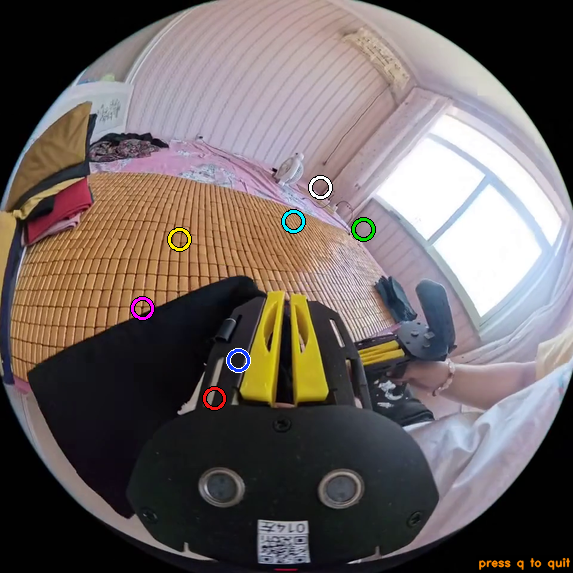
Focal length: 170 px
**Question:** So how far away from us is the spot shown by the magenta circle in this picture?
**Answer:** 287 mm

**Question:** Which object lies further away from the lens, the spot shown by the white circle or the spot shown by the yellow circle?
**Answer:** the spot shown by the white circle

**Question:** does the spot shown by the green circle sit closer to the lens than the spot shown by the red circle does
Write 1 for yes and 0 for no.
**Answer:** 0

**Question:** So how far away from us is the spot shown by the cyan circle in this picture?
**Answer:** 989 mm

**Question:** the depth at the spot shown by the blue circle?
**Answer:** 70 mm

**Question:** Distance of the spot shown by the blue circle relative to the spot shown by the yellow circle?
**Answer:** 542 mm

